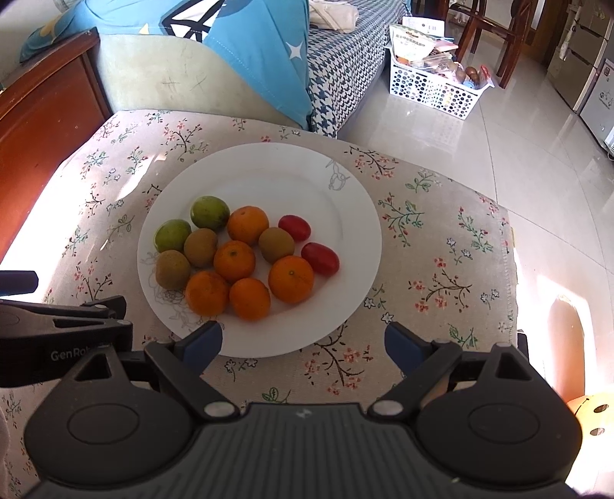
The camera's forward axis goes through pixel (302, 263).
Question: Estimate where the round orange citrus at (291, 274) is relative to the camera in 3D, returning x, y, z in centimeters with axes x right, y down, z forward.
Answer: (-0.8, 1.1, 19.1)

